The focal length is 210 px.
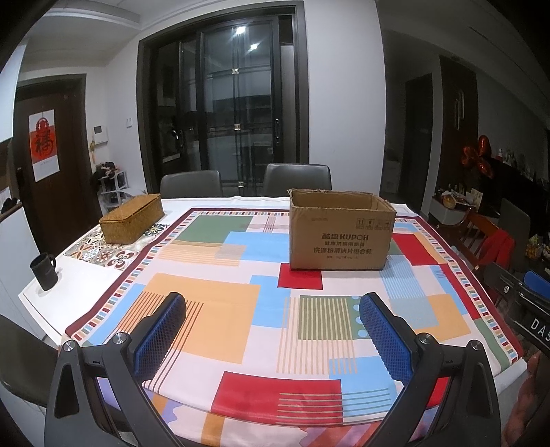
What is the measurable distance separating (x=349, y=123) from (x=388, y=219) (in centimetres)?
127.1

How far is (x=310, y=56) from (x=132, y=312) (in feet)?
5.795

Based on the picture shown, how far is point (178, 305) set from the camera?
9.7cm

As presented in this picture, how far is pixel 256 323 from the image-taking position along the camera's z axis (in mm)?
356

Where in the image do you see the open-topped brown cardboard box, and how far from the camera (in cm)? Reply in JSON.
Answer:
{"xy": [340, 234], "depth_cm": 43.1}

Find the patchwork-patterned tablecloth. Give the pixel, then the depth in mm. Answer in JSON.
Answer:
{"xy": [220, 320], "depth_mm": 360}

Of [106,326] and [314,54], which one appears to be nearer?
[106,326]

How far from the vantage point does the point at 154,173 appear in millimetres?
1877

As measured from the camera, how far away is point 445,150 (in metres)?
1.811

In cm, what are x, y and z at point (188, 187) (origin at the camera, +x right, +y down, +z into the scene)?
(-44.9, -24.7, 105.0)

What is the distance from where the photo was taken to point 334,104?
1294 millimetres

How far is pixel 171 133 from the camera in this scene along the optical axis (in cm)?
193.8

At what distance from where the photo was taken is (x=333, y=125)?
137.4 cm

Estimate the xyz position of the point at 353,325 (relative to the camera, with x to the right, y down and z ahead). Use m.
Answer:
(0.145, 0.166, 0.337)

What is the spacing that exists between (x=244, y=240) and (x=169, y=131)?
6.603 feet

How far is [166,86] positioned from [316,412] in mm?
2512

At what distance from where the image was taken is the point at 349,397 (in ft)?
0.711

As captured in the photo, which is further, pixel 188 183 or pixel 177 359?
pixel 188 183

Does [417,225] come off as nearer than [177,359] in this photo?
No

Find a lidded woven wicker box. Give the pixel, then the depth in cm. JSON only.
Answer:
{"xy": [132, 218], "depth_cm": 61.0}
